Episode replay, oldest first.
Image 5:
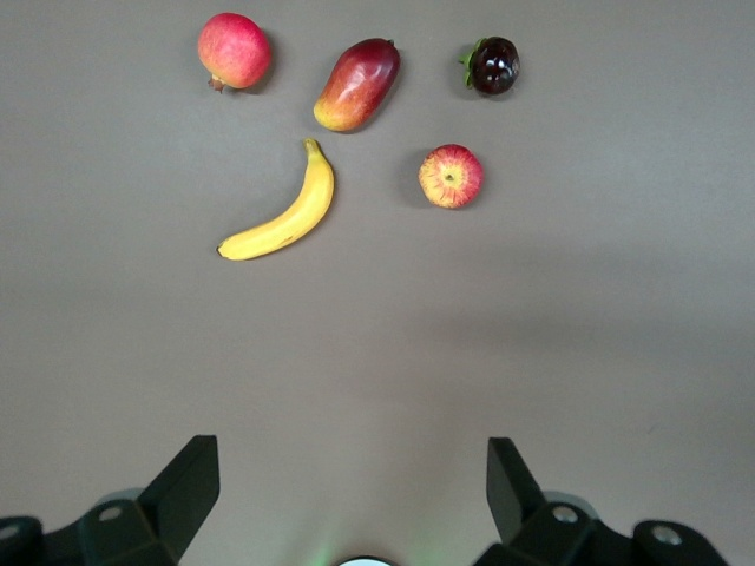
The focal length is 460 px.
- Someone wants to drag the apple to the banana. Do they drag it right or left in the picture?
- Left.
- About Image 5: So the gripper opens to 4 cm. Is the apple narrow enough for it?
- No.
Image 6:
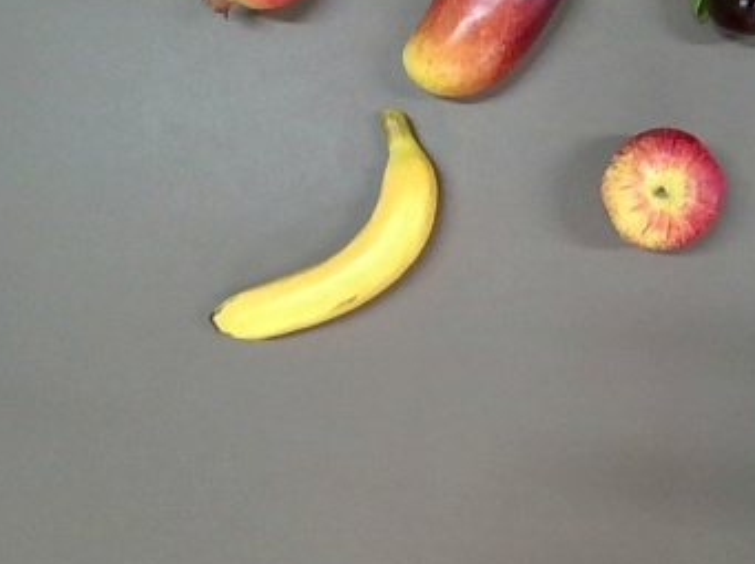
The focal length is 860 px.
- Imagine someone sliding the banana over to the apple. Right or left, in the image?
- Right.
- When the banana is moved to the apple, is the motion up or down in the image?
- Up.
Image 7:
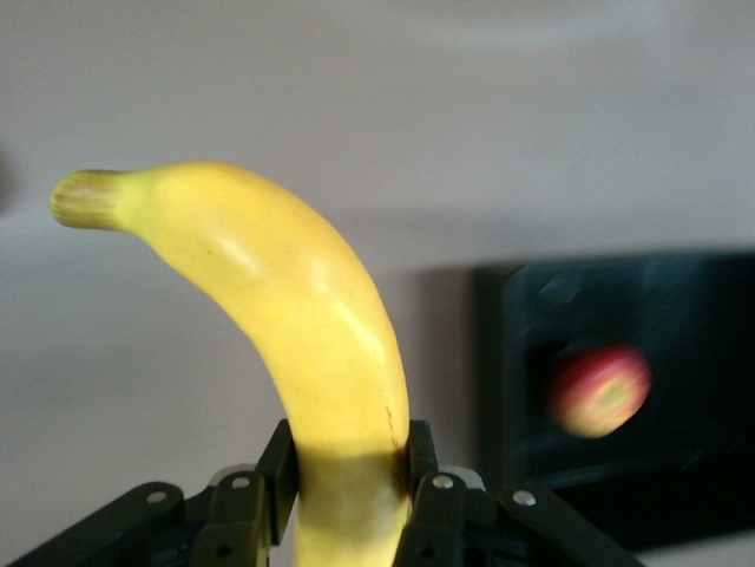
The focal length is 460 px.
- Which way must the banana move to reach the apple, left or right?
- Right.
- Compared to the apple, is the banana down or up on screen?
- Up.
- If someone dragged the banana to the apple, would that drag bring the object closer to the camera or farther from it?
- Farther.
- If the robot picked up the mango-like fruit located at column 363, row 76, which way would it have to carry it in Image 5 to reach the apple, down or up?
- Down.
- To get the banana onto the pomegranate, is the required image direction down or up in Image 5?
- Up.
